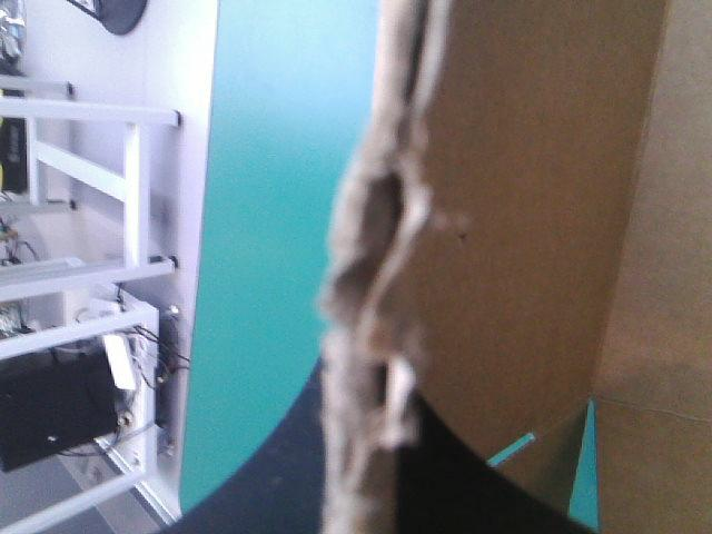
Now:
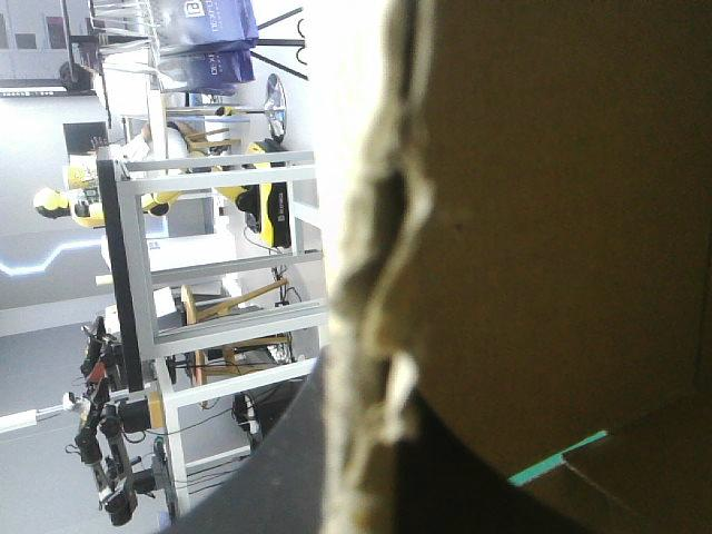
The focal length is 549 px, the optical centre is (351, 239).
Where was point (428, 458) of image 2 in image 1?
on the gripper
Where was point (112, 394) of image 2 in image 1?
out of view
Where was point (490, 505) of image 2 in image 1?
on the gripper
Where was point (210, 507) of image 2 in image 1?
on the gripper
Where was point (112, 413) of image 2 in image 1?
out of view
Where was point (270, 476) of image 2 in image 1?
on the gripper
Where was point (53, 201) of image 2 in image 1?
out of view
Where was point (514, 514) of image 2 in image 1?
on the gripper
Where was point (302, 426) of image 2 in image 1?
on the gripper
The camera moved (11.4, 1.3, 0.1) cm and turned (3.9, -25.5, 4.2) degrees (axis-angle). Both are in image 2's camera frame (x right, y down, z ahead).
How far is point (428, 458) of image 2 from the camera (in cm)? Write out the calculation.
In image 1: it moves with the camera, so can't triangulate
Depth by eye ≈ 7.4 cm
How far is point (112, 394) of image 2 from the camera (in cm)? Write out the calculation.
In image 1: out of view, so can't triangulate
Depth by eye ≈ 310.1 cm
